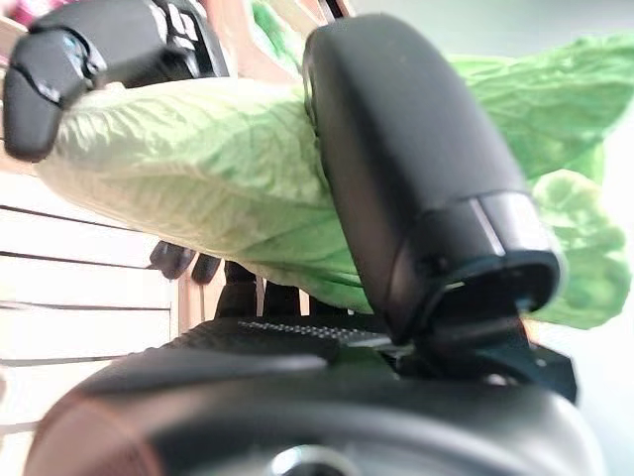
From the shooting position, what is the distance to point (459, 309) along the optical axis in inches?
2.43

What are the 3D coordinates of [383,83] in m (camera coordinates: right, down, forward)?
(0.017, -0.036, 0.073)

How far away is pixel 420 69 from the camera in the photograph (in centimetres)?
7.5

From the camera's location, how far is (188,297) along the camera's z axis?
0.522 metres

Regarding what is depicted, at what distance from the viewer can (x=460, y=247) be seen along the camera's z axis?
0.054m

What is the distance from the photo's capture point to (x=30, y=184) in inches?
18.63

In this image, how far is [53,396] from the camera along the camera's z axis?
0.381 metres

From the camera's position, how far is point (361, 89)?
0.244ft

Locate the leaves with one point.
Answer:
(197, 159)

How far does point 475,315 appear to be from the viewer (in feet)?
0.202
